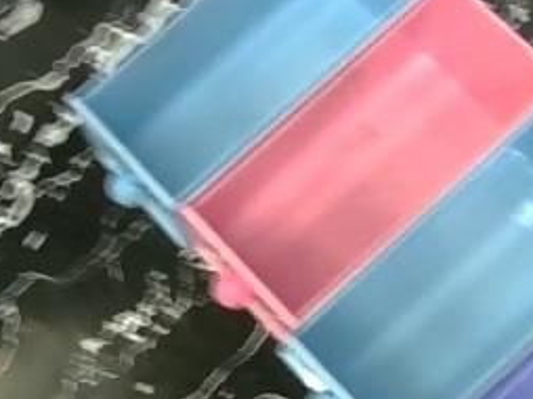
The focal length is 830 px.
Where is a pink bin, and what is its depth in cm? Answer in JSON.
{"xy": [370, 152], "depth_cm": 43.9}
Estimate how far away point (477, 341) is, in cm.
42.0
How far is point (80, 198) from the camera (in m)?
0.460
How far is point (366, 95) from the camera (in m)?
0.432
